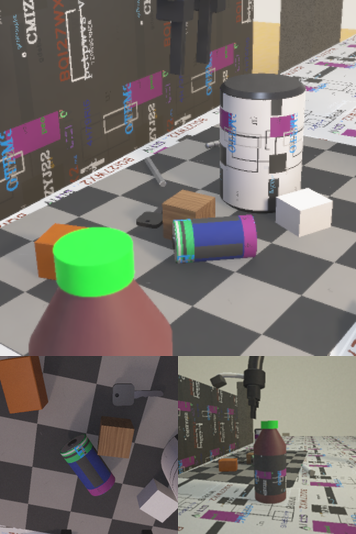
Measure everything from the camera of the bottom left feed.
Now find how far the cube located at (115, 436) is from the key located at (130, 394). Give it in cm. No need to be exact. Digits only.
5
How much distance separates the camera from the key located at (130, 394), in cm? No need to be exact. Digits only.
24
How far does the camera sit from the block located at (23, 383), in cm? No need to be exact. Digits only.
21
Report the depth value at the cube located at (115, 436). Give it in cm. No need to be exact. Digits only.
23
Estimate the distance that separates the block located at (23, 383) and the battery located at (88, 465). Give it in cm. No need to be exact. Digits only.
10
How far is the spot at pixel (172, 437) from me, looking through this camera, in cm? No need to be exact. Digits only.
26
